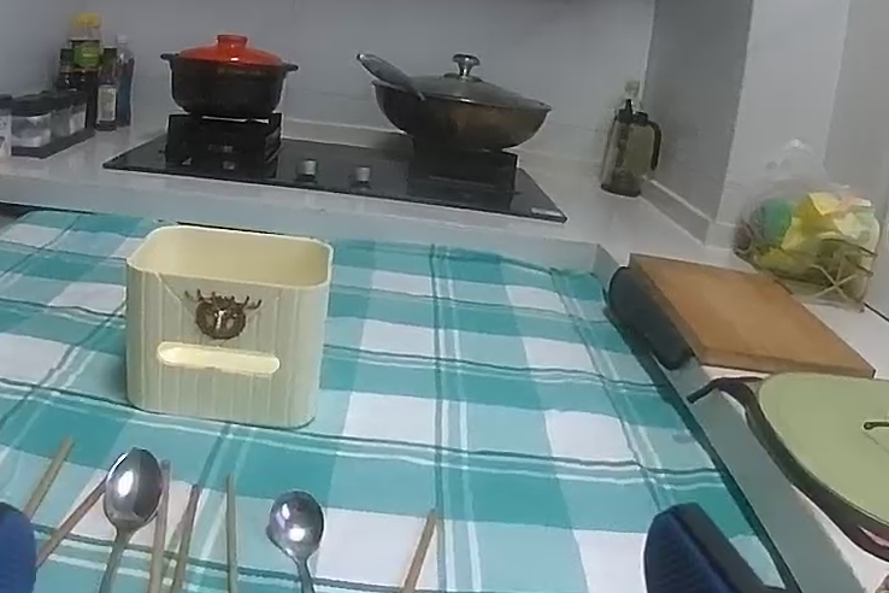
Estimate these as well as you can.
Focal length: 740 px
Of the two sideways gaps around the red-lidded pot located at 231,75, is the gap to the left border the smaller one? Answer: yes
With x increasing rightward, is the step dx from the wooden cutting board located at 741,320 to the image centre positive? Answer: no
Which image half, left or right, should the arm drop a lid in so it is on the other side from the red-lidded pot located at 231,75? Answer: right
